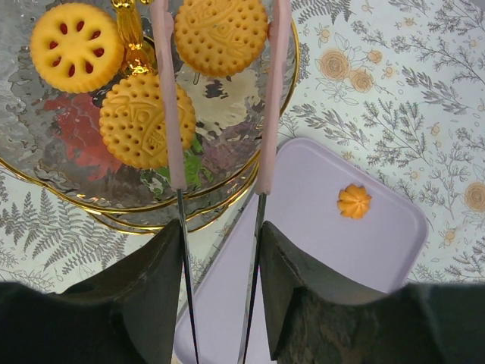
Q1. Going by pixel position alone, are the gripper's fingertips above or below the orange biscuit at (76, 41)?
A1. below

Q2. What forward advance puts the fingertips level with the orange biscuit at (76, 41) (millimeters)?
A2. 73 mm

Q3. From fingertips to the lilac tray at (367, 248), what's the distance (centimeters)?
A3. 33 cm

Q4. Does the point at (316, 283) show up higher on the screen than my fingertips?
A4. no

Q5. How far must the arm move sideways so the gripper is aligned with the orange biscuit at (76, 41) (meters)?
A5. 0.07 m left

